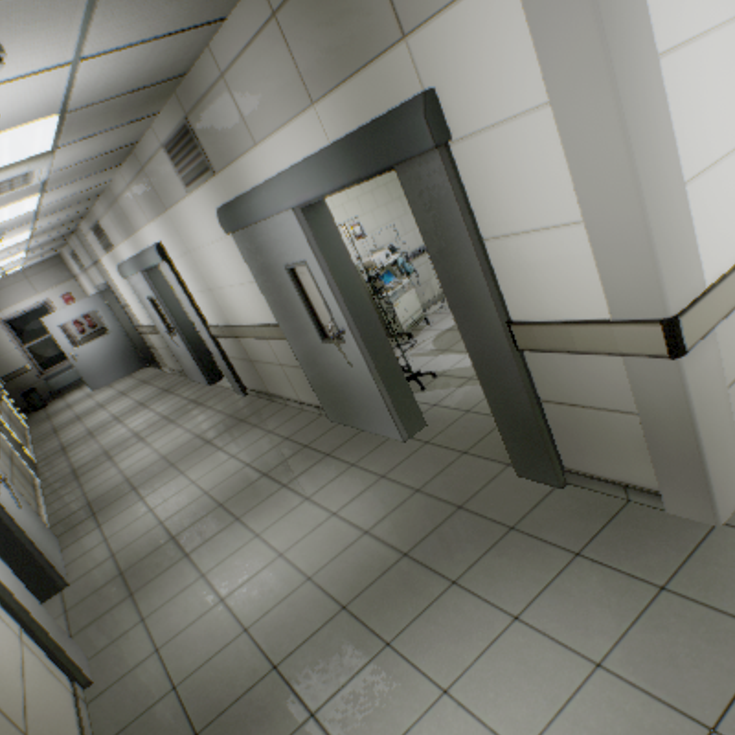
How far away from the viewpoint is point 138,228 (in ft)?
28.5

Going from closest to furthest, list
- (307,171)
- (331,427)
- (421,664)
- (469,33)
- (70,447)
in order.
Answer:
(469,33) → (421,664) → (307,171) → (331,427) → (70,447)

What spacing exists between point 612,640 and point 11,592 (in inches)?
136

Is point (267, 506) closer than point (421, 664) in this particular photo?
No

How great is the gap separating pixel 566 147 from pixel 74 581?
547 centimetres

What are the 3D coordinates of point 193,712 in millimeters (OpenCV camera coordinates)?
(-957, 1928, 3218)

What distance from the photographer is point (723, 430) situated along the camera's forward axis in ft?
8.77

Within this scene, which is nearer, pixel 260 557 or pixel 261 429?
pixel 260 557

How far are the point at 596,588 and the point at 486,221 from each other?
192 centimetres

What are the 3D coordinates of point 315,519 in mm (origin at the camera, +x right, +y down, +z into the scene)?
(-395, 1206, 4586)

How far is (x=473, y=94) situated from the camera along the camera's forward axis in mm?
2709

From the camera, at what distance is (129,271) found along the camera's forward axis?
10130 millimetres

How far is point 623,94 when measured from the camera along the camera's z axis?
85.1 inches

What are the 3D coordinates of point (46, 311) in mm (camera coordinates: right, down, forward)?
(-8683, -1441, 17050)

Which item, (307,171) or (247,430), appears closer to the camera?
(307,171)

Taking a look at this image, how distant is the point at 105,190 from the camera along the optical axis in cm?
900

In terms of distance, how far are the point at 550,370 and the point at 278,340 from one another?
12.8ft

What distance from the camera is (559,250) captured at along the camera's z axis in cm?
274

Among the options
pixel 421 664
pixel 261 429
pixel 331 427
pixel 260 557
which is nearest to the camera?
pixel 421 664

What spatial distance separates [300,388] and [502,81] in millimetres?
4706

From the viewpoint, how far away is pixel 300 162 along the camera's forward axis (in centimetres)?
406

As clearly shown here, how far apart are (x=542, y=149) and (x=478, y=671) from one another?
92.9 inches

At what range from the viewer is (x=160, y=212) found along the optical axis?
293 inches
